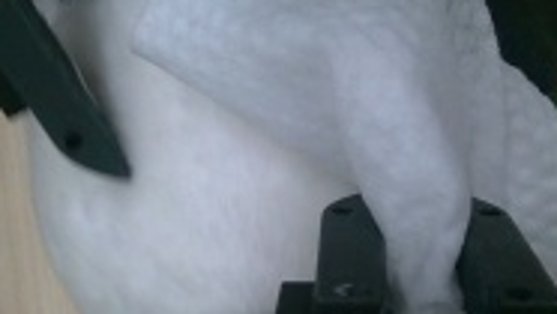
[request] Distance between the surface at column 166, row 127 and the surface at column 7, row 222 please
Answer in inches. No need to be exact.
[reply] 7 in
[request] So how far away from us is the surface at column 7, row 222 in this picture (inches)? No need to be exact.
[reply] 10 in
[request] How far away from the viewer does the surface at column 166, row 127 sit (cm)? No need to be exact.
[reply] 11 cm
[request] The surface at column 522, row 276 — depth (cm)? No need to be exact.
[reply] 7 cm
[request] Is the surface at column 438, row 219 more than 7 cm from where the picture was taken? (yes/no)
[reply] Yes
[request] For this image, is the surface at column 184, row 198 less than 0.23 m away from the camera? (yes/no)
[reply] Yes
